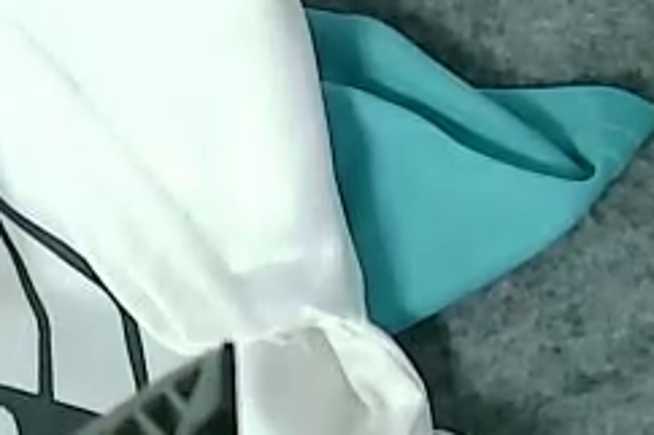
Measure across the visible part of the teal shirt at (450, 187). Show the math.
Actual size ~ 5.8 cm
Opposite edges: (412, 325), (478, 88)
Apparent size = sqrt((478 - 412)**2 + (325 - 88)**2) = 246 px
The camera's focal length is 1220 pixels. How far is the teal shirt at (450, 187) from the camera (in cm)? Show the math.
Depth = focal length * actual size / apparent size = 1220 * 5.8 / 246 = 28.8 cm
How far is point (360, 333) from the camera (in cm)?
27.1
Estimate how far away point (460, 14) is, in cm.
30.3
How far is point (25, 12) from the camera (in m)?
0.284
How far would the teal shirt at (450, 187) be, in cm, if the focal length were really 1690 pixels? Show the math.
Depth = focal length * actual size / apparent size = 1690 * 5.8 / 246 = 39.8 cm
